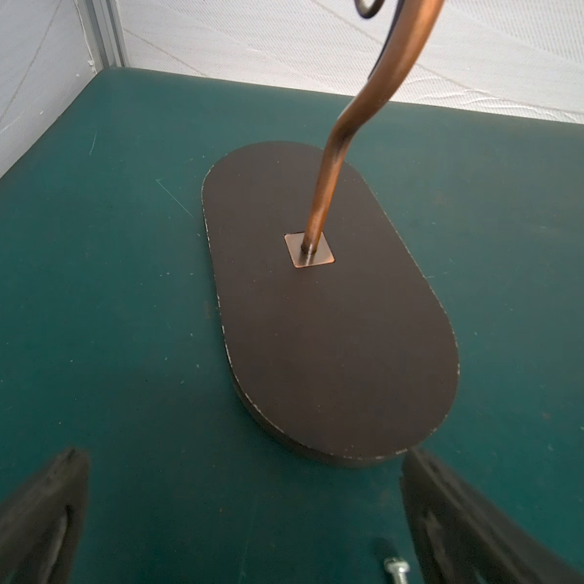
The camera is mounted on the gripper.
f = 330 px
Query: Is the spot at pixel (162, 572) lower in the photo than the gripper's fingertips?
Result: yes
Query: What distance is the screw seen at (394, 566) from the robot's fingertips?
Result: roughly 8.2 centimetres
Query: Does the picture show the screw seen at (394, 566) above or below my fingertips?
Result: below
